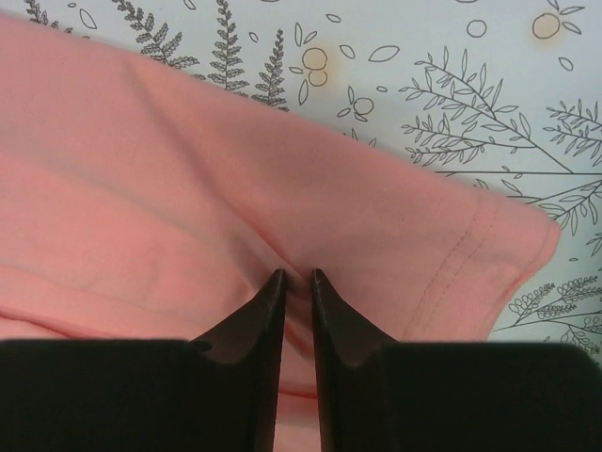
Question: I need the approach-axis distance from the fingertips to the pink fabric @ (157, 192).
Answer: approx. 22 millimetres

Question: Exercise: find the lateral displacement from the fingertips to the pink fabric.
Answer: 55 millimetres to the left

